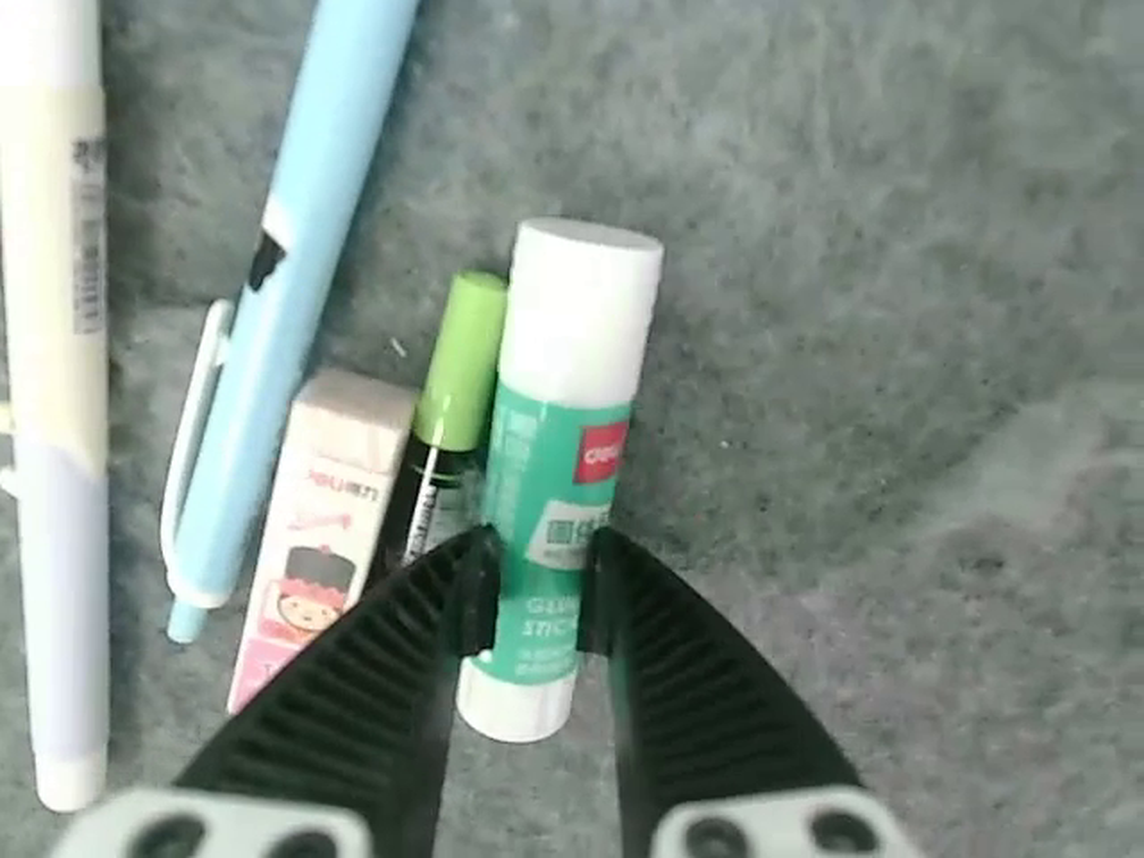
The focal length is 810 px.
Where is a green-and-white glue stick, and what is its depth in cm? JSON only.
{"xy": [558, 431], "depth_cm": 11.5}
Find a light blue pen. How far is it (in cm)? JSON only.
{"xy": [295, 304], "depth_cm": 11.1}
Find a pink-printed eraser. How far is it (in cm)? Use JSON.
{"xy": [319, 510], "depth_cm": 11.9}
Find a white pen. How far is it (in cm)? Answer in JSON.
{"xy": [52, 358], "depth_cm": 11.6}
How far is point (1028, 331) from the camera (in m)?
0.12
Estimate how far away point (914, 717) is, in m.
0.15
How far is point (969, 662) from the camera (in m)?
0.14
